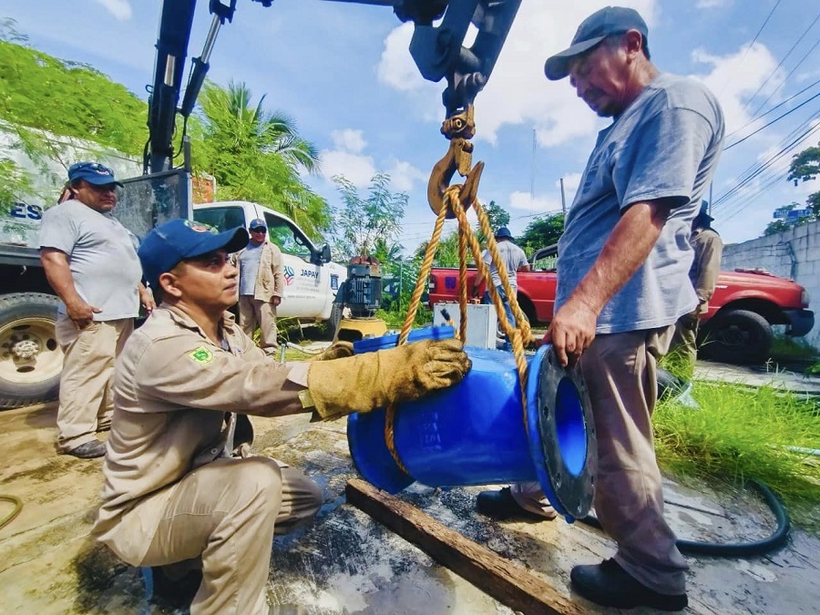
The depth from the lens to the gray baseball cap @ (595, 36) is 1.245 m.
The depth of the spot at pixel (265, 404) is 1.120 m.
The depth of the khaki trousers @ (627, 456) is 1.234 m.
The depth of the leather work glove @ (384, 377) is 1.103 m.
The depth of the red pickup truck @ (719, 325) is 4.782 m.
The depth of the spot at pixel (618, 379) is 1.248 m.
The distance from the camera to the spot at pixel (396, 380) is 1.099 m.
